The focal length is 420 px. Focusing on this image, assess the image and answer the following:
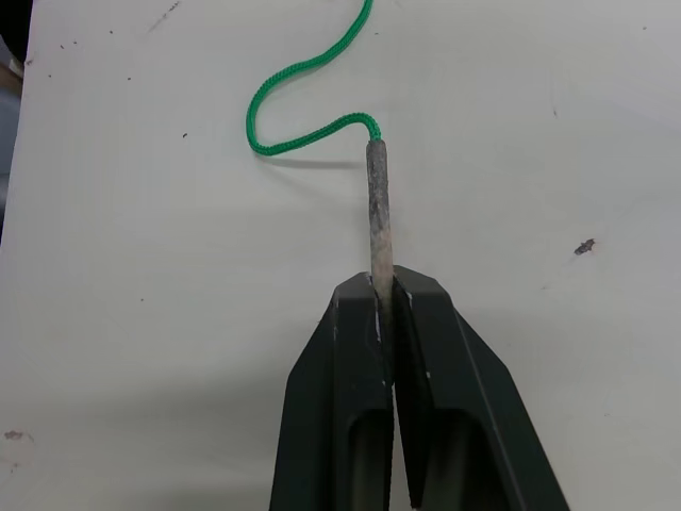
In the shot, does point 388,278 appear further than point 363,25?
No

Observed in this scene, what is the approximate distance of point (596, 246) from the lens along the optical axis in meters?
0.119

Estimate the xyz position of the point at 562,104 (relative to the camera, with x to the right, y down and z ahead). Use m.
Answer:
(0.070, -0.046, 0.129)

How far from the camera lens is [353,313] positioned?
0.074m

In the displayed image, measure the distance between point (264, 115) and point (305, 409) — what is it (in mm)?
93

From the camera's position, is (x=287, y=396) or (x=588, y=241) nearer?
(x=287, y=396)

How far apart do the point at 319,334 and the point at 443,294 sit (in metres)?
0.024

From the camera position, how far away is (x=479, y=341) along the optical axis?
0.072 m

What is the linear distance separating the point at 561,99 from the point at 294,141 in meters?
0.085

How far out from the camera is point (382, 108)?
4.95 inches

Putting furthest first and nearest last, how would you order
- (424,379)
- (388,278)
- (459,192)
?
(459,192)
(388,278)
(424,379)

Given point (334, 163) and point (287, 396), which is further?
point (334, 163)

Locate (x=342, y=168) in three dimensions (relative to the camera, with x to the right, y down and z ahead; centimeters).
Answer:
(0.0, -2.6, 12.9)

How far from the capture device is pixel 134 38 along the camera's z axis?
14.2cm

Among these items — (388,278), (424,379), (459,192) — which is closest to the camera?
(424,379)

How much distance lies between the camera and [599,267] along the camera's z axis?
0.117 metres

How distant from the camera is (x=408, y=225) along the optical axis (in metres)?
0.115

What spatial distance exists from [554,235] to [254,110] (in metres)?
0.096

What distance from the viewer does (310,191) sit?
0.128 meters

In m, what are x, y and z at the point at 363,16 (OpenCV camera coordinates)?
(0.007, -0.077, 0.135)

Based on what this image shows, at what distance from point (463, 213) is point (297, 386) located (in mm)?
74

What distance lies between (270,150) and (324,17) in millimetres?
54

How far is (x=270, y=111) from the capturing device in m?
0.127
